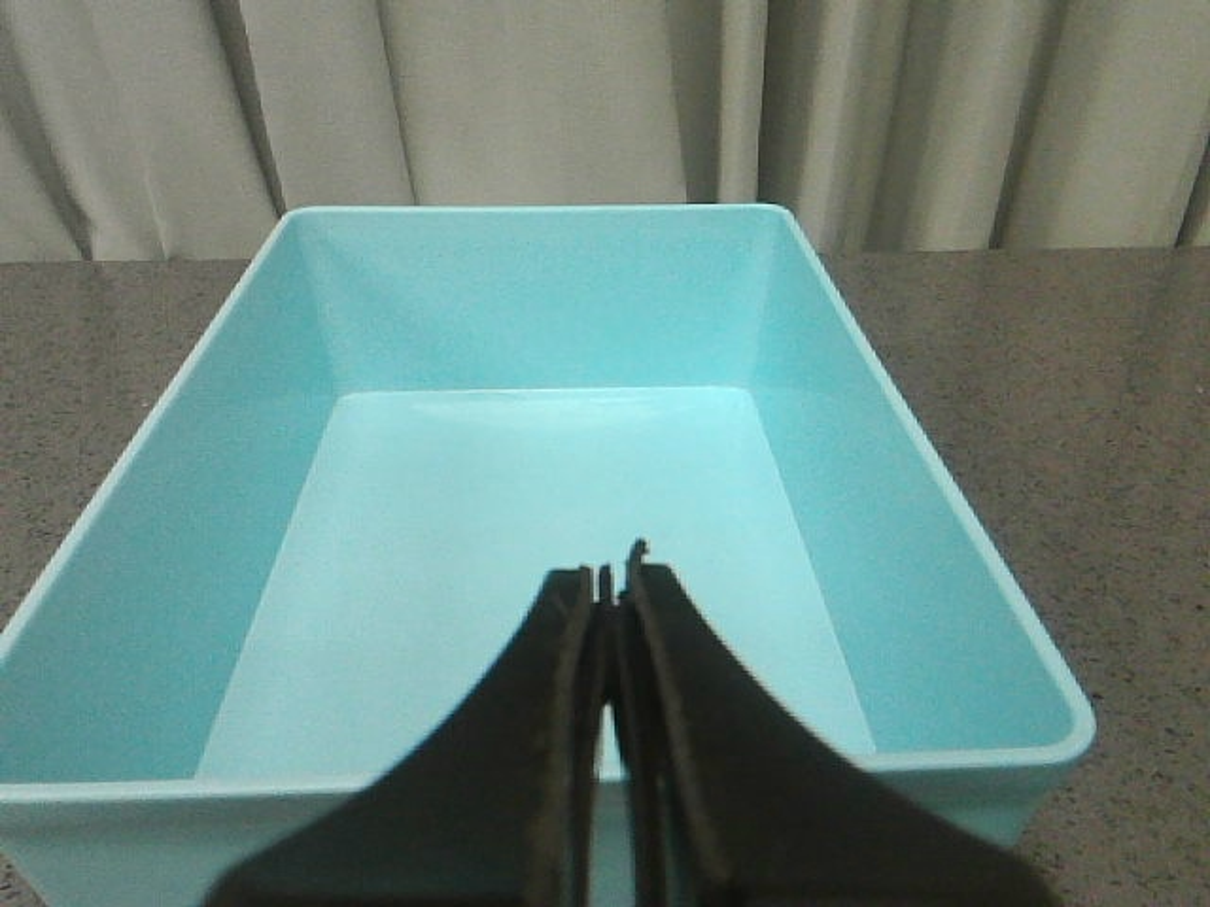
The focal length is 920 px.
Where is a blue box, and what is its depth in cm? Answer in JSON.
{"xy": [435, 407], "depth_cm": 48.0}
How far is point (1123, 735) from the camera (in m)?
0.313
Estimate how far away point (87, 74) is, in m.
0.571
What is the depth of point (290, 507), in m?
0.406
